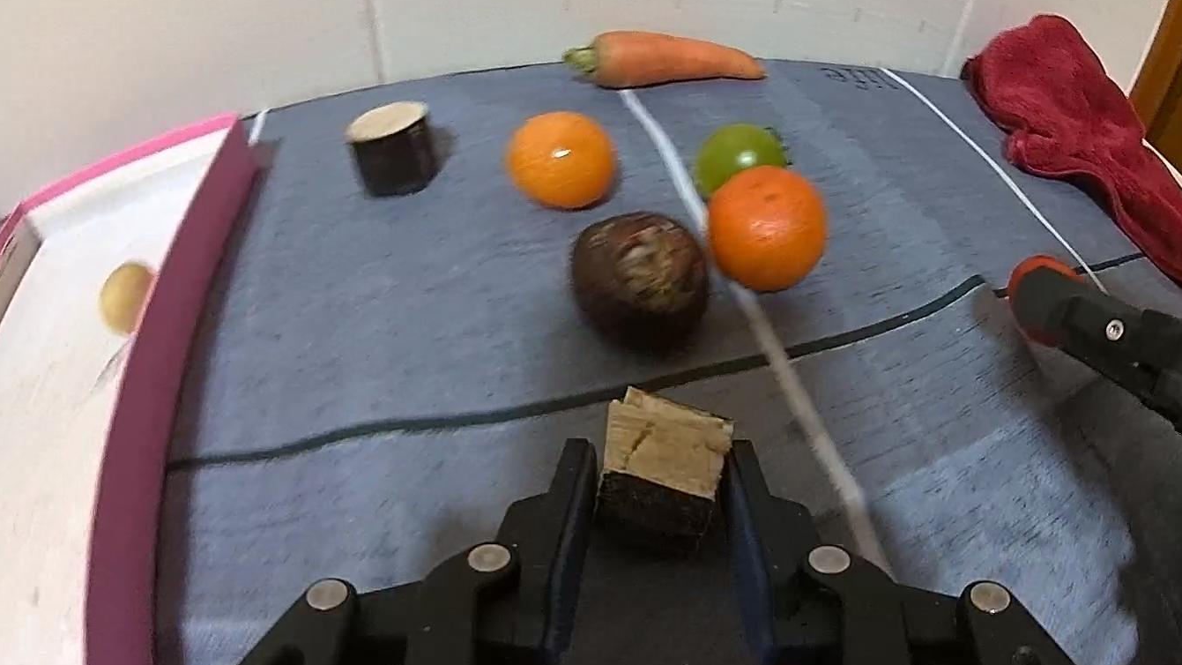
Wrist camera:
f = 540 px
Question: check: width of the small orange near (765, 217) < 50 millimeters?
A. Yes
B. No
Answer: A. Yes

Question: depth from camera for the small orange near (765, 217)
A. 153 millimeters
B. 70 millimeters
C. 336 millimeters
D. 32 millimeters
Answer: A. 153 millimeters

